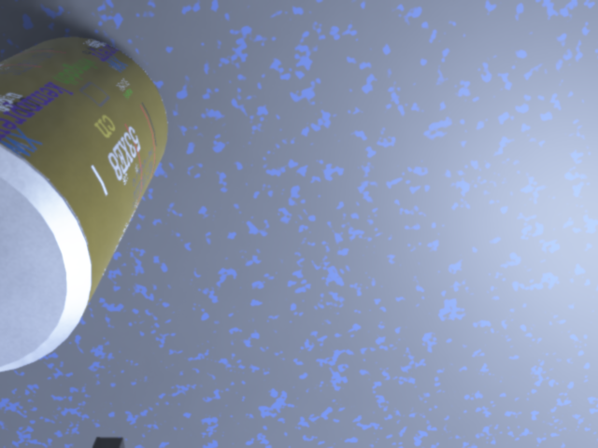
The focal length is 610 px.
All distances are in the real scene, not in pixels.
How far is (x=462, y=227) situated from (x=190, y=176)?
122 mm

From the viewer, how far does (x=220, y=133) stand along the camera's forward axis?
25.2cm

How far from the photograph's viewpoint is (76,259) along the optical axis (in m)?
0.14

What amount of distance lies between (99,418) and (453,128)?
0.744ft

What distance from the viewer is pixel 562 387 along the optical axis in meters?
0.32

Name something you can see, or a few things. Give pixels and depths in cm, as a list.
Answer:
- can (19, 201): 13.1 cm

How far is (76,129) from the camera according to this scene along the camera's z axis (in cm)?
16.0

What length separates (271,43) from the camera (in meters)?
0.24

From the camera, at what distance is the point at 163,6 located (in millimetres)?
230

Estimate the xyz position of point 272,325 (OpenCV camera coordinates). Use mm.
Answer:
(-13, 49, 294)

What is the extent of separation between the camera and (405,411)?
320mm

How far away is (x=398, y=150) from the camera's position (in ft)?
0.85

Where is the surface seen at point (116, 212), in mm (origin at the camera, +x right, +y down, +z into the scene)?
(-50, -3, 166)

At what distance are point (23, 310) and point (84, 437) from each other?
20.6 cm
